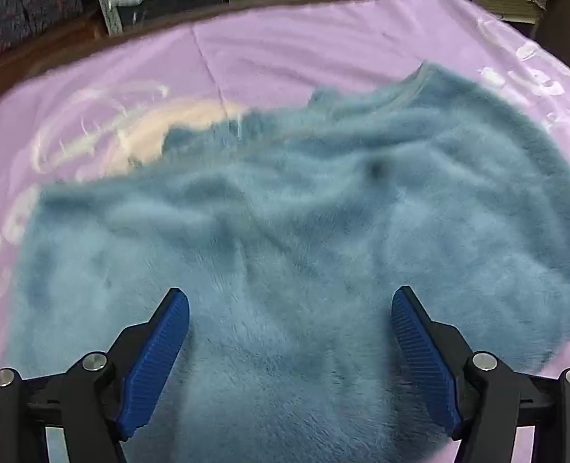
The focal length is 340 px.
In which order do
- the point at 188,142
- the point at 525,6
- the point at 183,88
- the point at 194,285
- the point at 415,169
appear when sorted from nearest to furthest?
the point at 194,285 → the point at 415,169 → the point at 188,142 → the point at 183,88 → the point at 525,6

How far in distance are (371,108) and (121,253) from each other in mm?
181

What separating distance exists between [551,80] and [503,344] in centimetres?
40.0

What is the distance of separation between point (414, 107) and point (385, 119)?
3.2cm

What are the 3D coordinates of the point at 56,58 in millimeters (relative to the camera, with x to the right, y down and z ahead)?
(-418, -299, 462)

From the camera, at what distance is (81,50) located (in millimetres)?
464

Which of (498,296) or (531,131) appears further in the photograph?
(531,131)

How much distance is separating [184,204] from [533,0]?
1742 millimetres

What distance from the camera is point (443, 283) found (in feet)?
0.460

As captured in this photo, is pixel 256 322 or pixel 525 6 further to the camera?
pixel 525 6

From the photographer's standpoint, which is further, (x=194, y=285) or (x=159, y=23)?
(x=159, y=23)

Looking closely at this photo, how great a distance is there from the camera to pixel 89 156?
10.69 inches

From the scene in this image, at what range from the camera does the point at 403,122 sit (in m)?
0.202

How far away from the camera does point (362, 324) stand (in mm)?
134

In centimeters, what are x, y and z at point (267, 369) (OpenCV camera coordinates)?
(-0.7, 5.4, 12.8)

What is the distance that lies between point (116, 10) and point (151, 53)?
831 mm

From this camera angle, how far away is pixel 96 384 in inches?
2.64

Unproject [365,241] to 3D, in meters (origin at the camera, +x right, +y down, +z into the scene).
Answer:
(0.037, 0.005, 0.157)

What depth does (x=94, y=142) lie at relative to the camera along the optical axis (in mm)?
285

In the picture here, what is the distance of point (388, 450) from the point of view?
103 mm

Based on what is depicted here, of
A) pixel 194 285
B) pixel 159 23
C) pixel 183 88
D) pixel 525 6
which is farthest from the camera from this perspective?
pixel 525 6

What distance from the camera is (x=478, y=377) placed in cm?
6.8

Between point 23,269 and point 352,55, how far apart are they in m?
0.372
